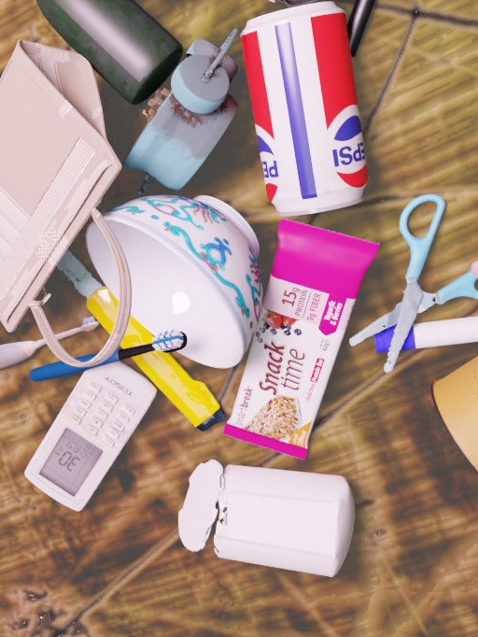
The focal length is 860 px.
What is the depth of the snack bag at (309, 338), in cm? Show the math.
Opposite edges: (331, 230), (263, 447)
Actual size across the line of sight ≈ 17.0 cm
Size in the image = √((331 - 263)² + (447 - 230)²) = 227 px
Distance from the camera = focal length × actual size / size in the image = 860 × 17.0 / 227 = 64.4 cm
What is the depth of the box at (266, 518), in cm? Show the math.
Opposite edges: (183, 501), (353, 529)
Actual size across the line of sight ≈ 13.4 cm
Size in the image = √((353 - 183)² + (529 - 501)²) = 172 px
Distance from the camera = focal length × actual size / size in the image = 860 × 13.4 / 172 = 67.0 cm
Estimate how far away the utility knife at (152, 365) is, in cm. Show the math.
Opposite edges: (58, 263), (217, 423)
Actual size across the line of sight ≈ 18.1 cm
Size in the image = √((217 - 58)² + (423 - 263)²) = 226 px
Distance from the camera = focal length × actual size / size in the image = 860 × 18.1 / 226 = 68.9 cm
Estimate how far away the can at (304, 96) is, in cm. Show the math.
Opposite edges: (291, 6), (320, 212)
Actual size across the line of sight ≈ 14.2 cm
Size in the image = √((320 - 291)² + (212 - 6)²) = 208 px
Distance from the camera = focal length × actual size / size in the image = 860 × 14.2 / 208 = 58.7 cm
